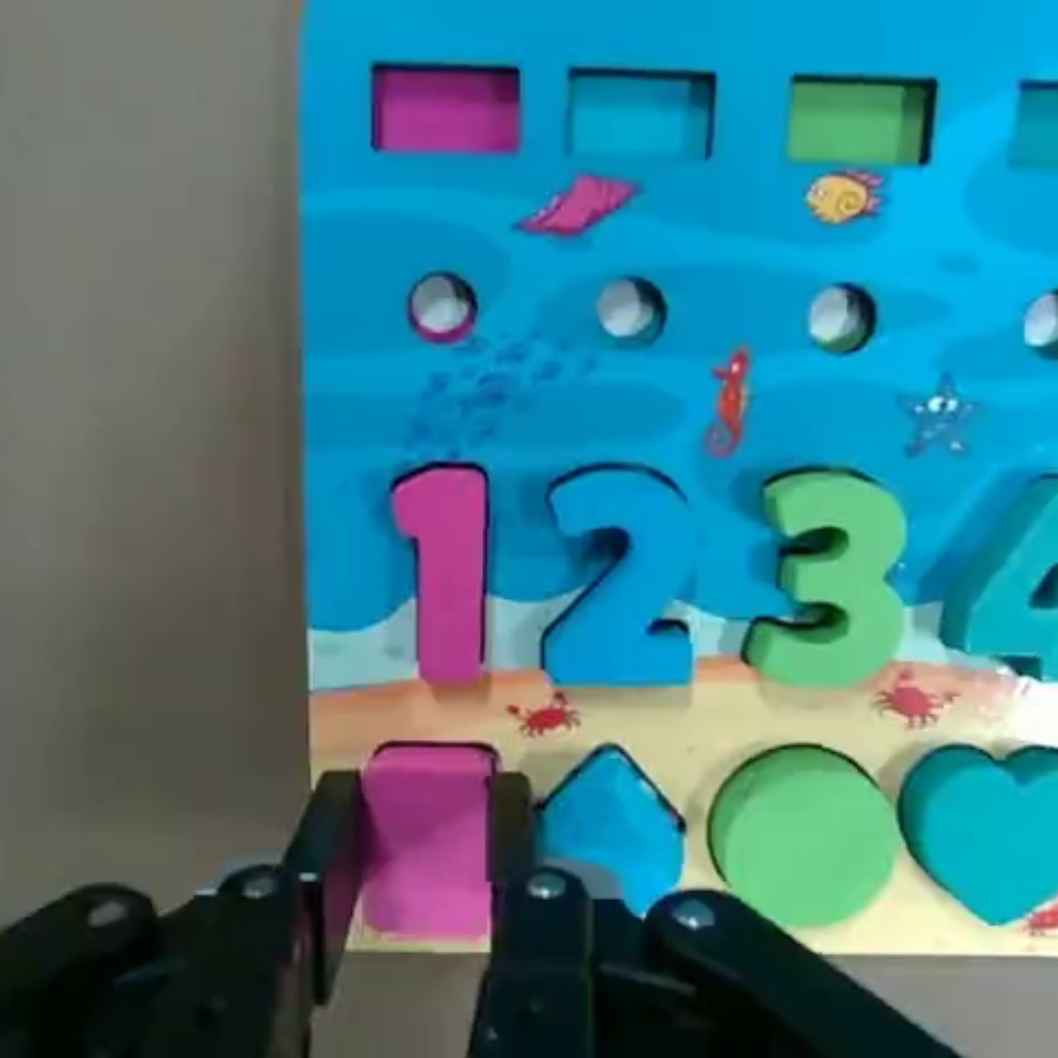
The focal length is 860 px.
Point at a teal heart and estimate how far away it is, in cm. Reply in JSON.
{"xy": [1003, 821], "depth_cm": 15.7}
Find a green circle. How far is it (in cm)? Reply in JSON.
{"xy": [801, 834], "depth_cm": 15.8}
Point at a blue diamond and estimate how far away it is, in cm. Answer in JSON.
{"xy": [622, 816], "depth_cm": 15.8}
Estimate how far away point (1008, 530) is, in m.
0.150
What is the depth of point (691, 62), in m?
0.139
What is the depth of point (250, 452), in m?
0.154
